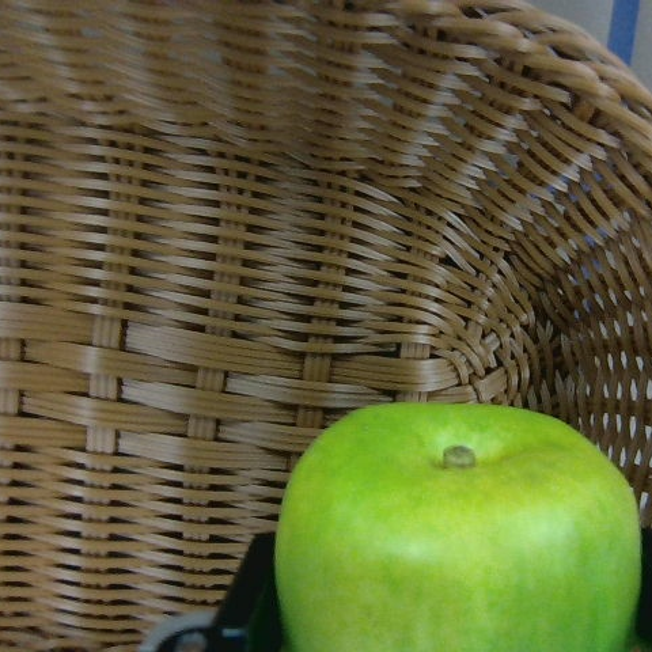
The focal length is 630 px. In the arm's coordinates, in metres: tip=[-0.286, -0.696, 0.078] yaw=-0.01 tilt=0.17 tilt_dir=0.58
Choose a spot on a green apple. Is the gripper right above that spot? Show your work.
Green apple: pixel (444, 529)
Spot straight below the gripper: (450, 553)
Gap right in the picture: about -0.009 m
Gap up in the picture: about 0.020 m
Picture right, in the arm's axes = (cos(yaw), sin(yaw)) = (cos(-0.01), sin(-0.01)) = (1.000, -0.010)
Picture up, in the arm's axes = (-sin(yaw), cos(yaw)) = (0.010, 1.000)
Move = gap right * picture right + gap up * picture up = -0.009 * (1.000, -0.010) + 0.020 * (0.010, 1.000) = (-0.009, 0.020) m
New position = tip + move = (-0.286, -0.696) + (-0.009, 0.020) = (-0.295, -0.676) m
Length of the move = sqrt((-0.009)^2 + 0.020^2) = 0.022 m
Lined up (within 0.02 m)? 0.022 >= 0.02, so no
